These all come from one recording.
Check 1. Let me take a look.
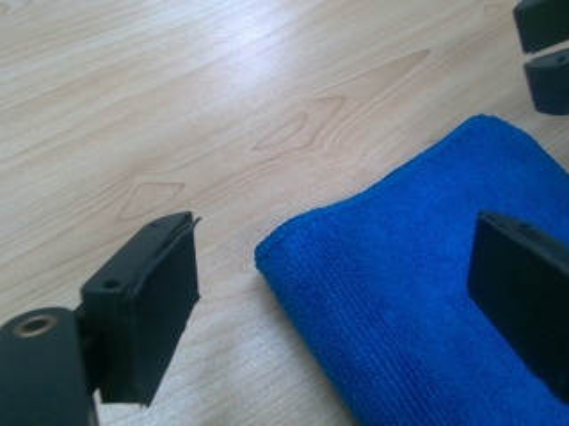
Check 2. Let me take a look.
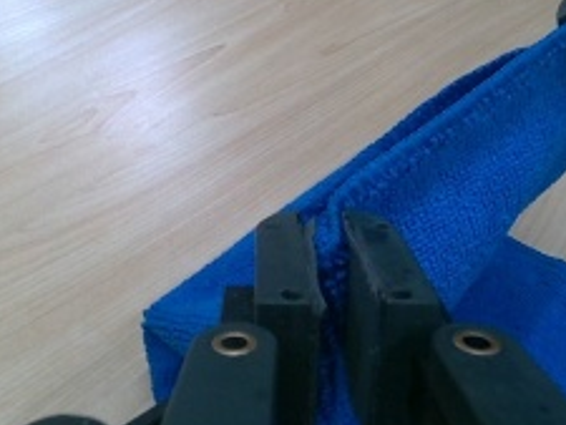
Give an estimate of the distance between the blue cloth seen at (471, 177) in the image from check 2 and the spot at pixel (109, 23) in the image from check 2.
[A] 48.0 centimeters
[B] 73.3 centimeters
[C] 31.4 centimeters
[C] 31.4 centimeters
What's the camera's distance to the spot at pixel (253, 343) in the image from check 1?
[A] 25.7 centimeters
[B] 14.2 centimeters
[B] 14.2 centimeters
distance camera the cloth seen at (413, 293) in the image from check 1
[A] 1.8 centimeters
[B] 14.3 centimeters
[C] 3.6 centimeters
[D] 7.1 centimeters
[B] 14.3 centimeters
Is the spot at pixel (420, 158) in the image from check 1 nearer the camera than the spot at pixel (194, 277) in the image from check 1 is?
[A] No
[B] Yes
[A] No
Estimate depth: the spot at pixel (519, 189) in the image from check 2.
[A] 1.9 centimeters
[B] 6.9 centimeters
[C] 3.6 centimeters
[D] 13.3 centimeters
[D] 13.3 centimeters
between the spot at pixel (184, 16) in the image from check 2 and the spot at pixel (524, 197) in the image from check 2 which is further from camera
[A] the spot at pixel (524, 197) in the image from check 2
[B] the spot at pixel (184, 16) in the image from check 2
[B] the spot at pixel (184, 16) in the image from check 2
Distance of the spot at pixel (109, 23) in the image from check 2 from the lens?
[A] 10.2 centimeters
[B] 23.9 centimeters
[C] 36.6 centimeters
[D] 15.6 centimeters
[C] 36.6 centimeters
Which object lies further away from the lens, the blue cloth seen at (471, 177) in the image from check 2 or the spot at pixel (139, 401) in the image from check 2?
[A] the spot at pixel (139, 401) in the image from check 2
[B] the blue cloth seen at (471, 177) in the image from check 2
[A] the spot at pixel (139, 401) in the image from check 2
